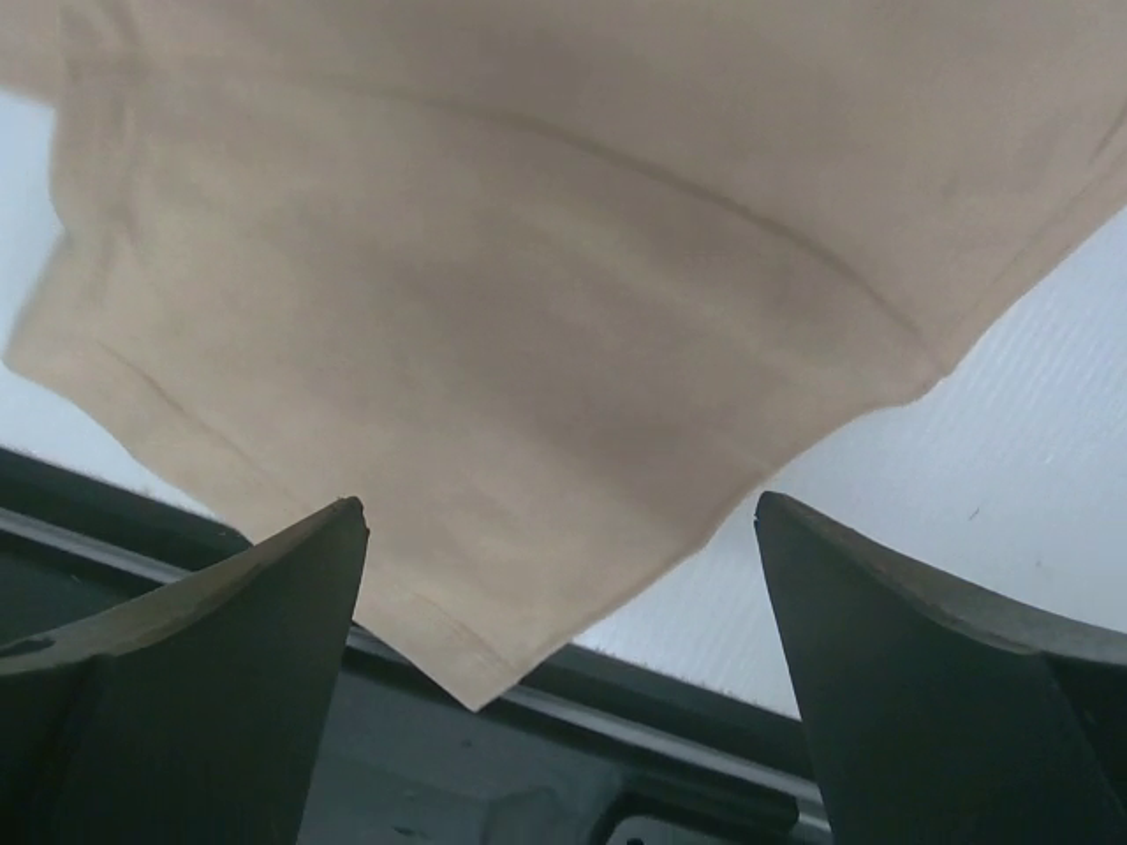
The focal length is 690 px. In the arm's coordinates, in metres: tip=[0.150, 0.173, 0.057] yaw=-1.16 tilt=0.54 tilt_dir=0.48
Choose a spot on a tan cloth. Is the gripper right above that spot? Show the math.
Tan cloth: pixel (525, 273)
Going straight down, the gripper lands at: (566, 438)
Error right in the image ≈ -0.011 m
Error up in the image ≈ 0.045 m
Image right, in the arm's axes = (cos(yaw), sin(yaw)) = (cos(-1.16), sin(-1.16)) = (0.399, -0.917)
Image up, in the arm's axes = (-sin(yaw), cos(yaw)) = (0.917, 0.399)
Move = error right × image right + error up × image up = -0.011 × (0.399, -0.917) + 0.045 × (0.917, 0.399) = (0.037, 0.028) m
Goal = tip + move = (0.150, 0.173) + (0.037, 0.028) = (0.187, 0.201) m
Length of the move = √(0.037² + 0.028²) = 0.046 m
Lined up (within 0.02 m)? 0.046 ≥ 0.02, so no
